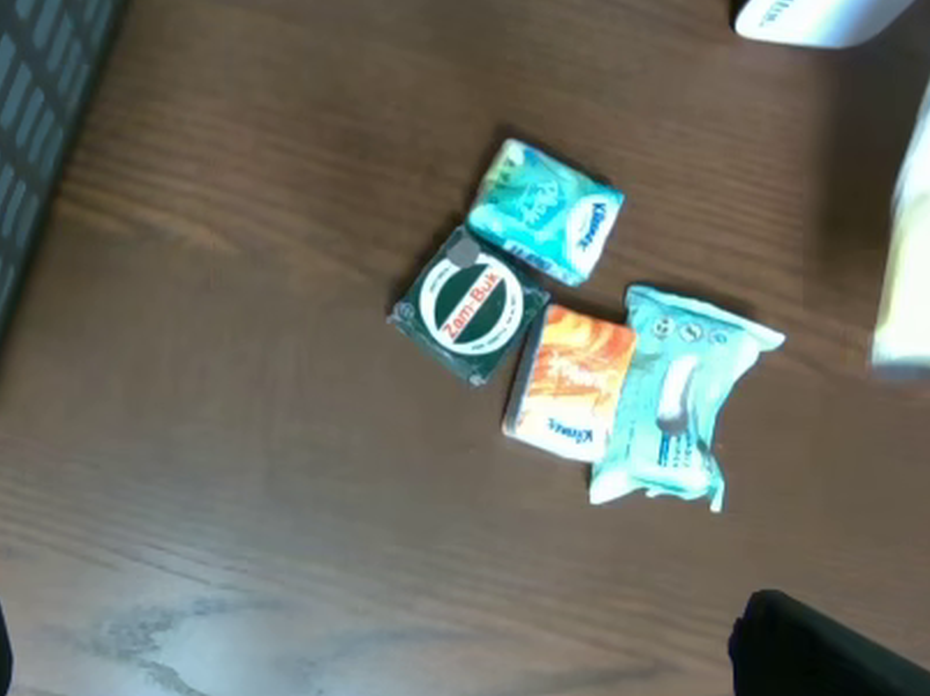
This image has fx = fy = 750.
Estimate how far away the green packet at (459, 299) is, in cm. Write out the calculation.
Real span ≈ 6.5 cm
Opposite edges: (422, 270), (517, 344)
Apparent span = √((517 - 422)² + (344 - 270)²) = 120 px
Depth = focal length · real span / apparent span = 750 · 6.5 / 120 = 40.6 cm
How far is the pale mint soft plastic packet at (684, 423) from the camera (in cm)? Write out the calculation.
Real span ≈ 10.7 cm
Opposite edges: (671, 493), (707, 303)
Apparent span = √((707 - 671)² + (493 - 303)²) = 193 px
Depth = focal length · real span / apparent span = 750 · 10.7 / 193 = 41.6 cm
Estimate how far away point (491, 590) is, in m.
0.417
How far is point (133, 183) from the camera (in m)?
0.419
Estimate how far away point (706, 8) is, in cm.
45.4
